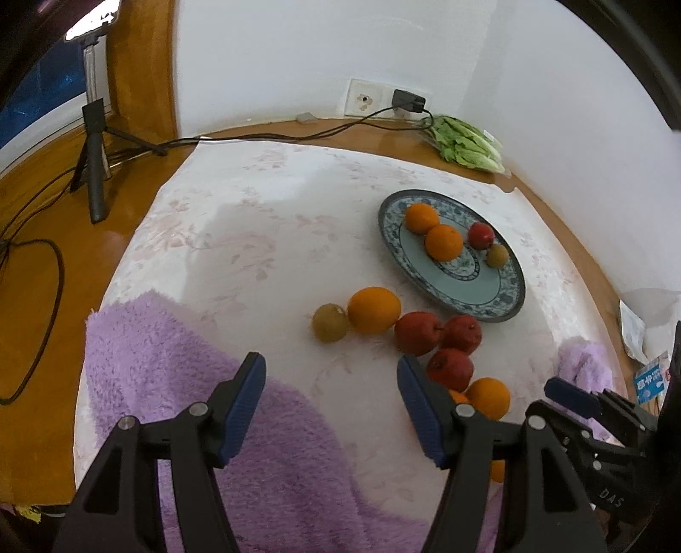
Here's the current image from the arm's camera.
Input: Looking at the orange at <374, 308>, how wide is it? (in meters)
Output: Just about 0.037m.
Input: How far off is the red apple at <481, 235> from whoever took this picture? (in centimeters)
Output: 24.2cm.
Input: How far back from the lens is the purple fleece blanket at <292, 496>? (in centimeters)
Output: Depth: 9.6cm.
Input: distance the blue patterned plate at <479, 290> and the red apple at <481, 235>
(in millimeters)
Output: roughly 66mm
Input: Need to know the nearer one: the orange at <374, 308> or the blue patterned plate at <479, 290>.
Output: The orange is the nearer one.
